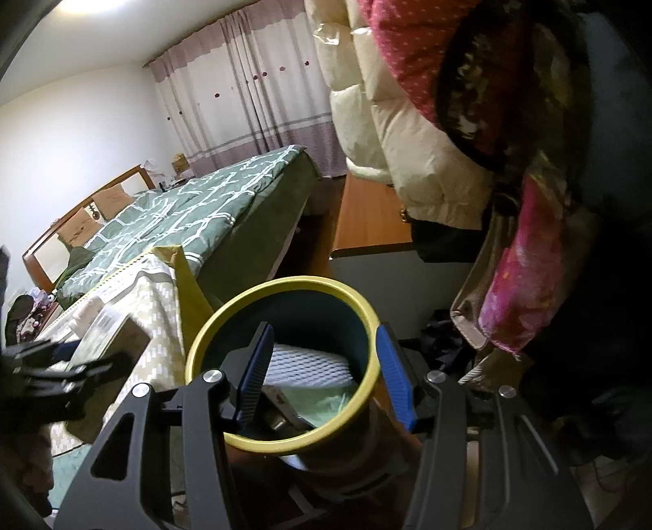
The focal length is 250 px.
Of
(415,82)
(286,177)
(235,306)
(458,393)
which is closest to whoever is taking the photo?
(458,393)

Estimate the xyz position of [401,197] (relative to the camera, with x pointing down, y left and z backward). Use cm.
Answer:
(-6.9, -7.8, -23.7)

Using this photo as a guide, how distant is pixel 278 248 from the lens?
130.5 cm

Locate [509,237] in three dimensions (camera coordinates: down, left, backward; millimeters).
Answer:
(-27, -174, -186)

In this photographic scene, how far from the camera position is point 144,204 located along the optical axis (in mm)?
2016

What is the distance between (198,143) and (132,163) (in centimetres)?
94.8

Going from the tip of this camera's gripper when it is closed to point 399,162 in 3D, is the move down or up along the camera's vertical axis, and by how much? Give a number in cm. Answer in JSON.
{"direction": "up", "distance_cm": 13.2}

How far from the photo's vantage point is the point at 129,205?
6.389 ft

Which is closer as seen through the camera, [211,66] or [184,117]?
[211,66]

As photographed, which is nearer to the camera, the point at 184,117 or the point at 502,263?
the point at 502,263

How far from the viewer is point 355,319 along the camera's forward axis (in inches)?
11.66

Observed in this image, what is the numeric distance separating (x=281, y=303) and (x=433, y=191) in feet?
0.82

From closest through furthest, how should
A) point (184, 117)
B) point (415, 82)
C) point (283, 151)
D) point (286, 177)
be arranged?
point (415, 82) → point (286, 177) → point (283, 151) → point (184, 117)

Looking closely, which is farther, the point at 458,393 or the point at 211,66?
the point at 211,66

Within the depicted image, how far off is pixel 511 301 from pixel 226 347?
0.34 metres

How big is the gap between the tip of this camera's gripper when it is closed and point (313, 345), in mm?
266

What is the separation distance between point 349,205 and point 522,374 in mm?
690

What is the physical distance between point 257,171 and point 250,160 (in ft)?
2.08

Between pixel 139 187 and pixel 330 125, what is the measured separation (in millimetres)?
2405

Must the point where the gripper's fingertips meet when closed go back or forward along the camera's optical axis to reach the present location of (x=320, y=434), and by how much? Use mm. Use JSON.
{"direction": "forward", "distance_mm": 43}

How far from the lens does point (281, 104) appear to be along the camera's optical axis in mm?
2406

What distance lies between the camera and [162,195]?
2069mm

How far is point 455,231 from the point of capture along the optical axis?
331 millimetres

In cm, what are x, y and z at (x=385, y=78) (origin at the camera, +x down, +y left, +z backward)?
(-16.7, -5.5, -17.2)

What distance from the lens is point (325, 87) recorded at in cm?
222.7

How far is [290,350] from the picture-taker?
352mm

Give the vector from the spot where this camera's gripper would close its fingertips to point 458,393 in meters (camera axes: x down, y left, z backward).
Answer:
(0.004, -0.041, 0.066)
